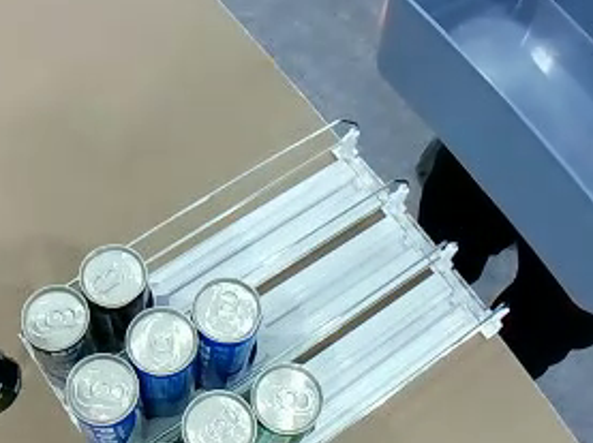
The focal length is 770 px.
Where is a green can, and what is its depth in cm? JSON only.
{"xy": [285, 396], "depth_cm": 53.8}
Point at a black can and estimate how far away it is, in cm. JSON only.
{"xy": [114, 279], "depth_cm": 57.5}
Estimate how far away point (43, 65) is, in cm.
78.8
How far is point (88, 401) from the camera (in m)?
0.526
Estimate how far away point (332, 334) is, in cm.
70.4
